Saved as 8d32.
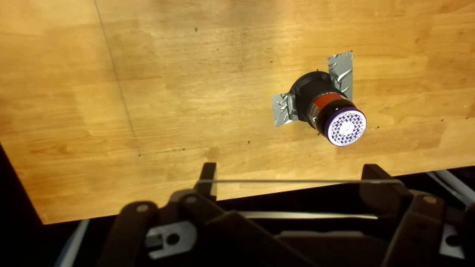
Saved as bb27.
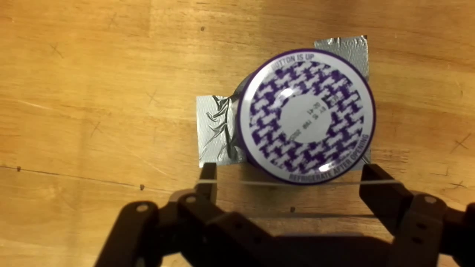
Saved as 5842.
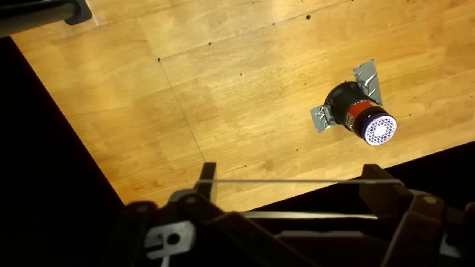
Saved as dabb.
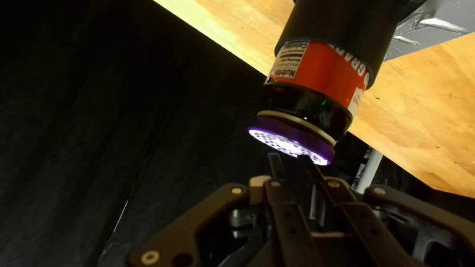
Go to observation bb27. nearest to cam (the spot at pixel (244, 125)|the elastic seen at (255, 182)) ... the spot at pixel (244, 125)
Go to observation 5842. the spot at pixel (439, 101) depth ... 67 cm
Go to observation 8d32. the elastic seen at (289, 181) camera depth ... 62 cm
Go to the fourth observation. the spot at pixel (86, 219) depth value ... 72 cm
